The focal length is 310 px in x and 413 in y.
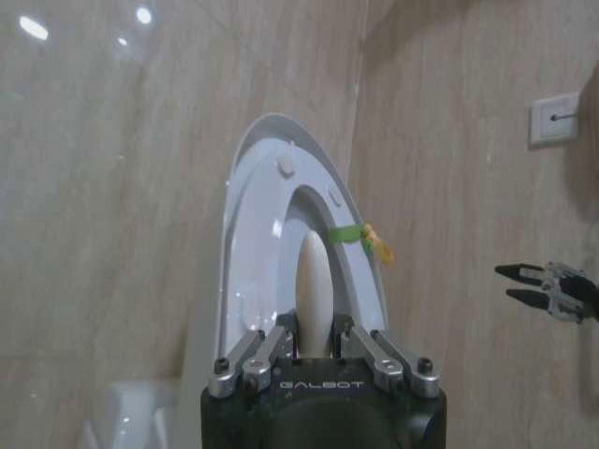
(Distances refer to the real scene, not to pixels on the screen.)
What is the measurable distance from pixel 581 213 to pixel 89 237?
1.008 metres

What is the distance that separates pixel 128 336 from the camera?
540 mm

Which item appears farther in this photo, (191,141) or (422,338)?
(422,338)

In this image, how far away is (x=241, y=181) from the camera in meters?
0.435

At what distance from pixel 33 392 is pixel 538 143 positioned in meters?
1.100

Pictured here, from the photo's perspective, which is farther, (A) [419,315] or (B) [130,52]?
(A) [419,315]

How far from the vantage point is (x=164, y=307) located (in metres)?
0.591

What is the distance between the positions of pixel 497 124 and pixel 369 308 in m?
0.601

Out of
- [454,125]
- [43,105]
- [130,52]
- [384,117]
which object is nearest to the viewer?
[43,105]

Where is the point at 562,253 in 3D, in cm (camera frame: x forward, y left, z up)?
(69.0, -60.5, -4.2)

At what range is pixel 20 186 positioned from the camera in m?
0.454

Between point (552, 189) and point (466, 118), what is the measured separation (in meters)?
0.277

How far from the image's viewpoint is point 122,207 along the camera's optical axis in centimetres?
55.0

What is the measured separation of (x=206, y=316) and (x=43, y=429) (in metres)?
0.328

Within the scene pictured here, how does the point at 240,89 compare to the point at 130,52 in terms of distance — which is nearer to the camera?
the point at 130,52

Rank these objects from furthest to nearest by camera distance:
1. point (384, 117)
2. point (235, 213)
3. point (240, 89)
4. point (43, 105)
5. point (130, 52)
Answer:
point (384, 117)
point (240, 89)
point (130, 52)
point (43, 105)
point (235, 213)

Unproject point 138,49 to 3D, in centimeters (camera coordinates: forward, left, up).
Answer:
(59.2, 31.3, 26.3)

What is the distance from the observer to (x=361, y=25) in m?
1.205

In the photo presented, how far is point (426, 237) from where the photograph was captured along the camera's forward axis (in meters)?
0.915

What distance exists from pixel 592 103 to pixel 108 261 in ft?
3.487

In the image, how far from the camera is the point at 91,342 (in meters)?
0.499

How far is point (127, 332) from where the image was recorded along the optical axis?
53.9cm

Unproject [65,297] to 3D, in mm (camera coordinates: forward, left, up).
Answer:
(479, 370, -82)
